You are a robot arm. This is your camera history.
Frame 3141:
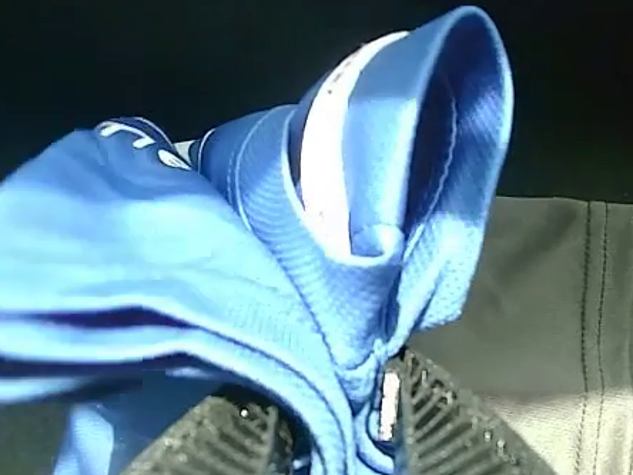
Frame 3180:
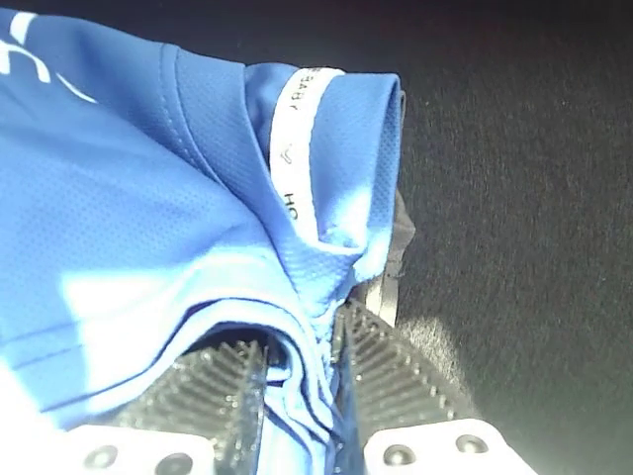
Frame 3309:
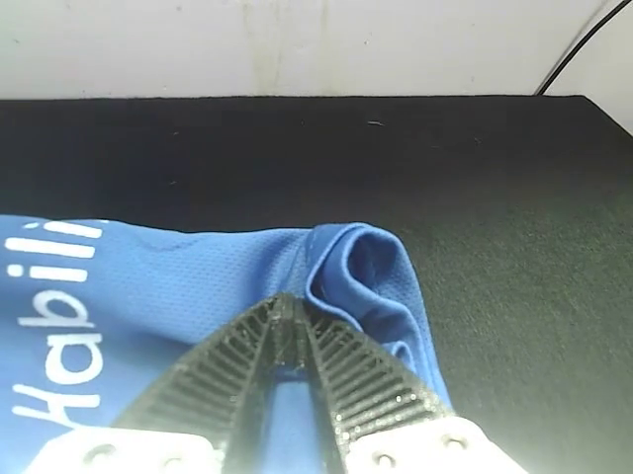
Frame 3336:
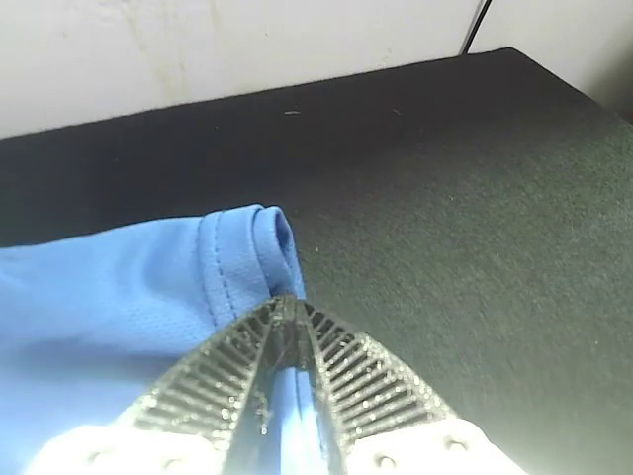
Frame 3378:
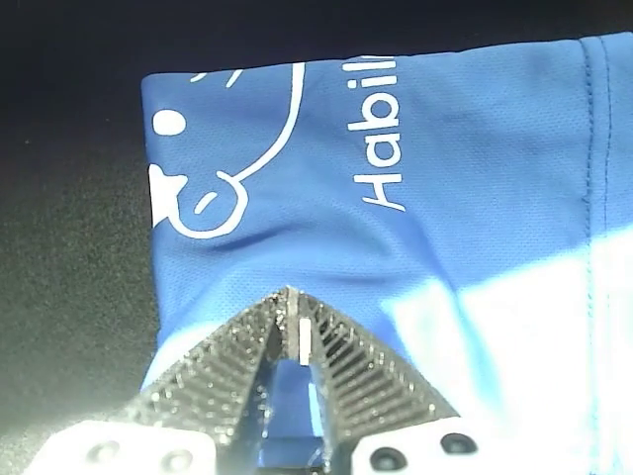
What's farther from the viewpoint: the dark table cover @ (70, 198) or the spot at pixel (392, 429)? dark table cover @ (70, 198)
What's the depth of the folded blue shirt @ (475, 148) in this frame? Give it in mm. 184
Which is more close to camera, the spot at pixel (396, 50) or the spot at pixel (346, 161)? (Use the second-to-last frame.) spot at pixel (346, 161)
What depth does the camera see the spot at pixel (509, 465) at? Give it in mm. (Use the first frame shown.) 91
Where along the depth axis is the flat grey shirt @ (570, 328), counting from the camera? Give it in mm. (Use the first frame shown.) 258
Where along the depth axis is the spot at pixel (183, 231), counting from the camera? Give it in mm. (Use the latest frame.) 176
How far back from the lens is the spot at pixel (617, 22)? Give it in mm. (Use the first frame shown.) 319
